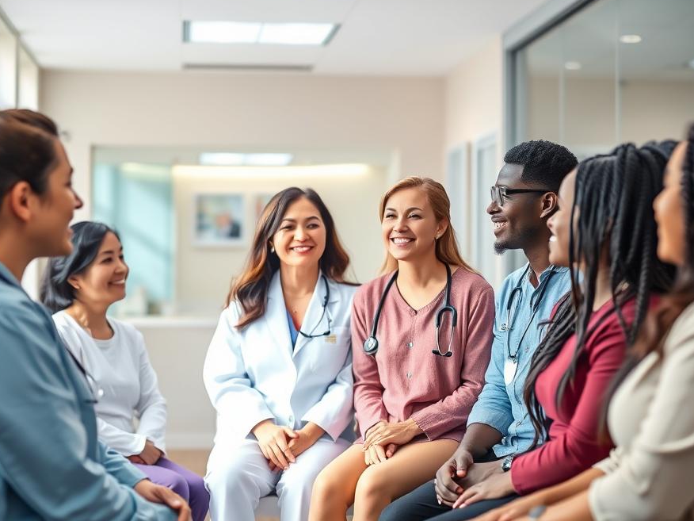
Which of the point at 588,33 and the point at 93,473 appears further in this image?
the point at 588,33

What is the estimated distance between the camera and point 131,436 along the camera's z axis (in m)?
3.11

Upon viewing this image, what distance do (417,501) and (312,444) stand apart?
2.37 feet

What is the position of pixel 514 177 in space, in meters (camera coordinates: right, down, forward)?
(0.54, -0.27, 2.85)

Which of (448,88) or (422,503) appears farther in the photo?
(448,88)

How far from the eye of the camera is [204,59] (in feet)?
23.1

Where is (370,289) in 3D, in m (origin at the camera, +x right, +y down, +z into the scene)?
(0.09, 0.11, 3.26)

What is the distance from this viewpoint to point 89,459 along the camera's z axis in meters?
1.79

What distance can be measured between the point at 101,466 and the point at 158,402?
1670 mm

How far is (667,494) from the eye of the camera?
59.6 inches

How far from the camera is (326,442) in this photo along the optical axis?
319 cm

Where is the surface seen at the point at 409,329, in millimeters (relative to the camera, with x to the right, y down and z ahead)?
(218, 238, 3072)

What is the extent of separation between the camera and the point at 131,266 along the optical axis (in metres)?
7.67

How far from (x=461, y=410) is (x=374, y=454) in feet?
1.05

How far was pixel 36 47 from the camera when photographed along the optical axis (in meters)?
6.58

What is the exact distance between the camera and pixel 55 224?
1831 mm

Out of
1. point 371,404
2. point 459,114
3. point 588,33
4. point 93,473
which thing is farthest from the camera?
point 459,114

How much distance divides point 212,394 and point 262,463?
1.34 feet

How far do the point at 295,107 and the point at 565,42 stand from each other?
105 inches

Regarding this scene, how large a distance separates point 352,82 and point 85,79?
87.5 inches

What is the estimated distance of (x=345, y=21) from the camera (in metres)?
5.94

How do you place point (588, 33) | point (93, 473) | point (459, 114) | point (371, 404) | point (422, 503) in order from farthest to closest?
point (459, 114), point (588, 33), point (371, 404), point (422, 503), point (93, 473)
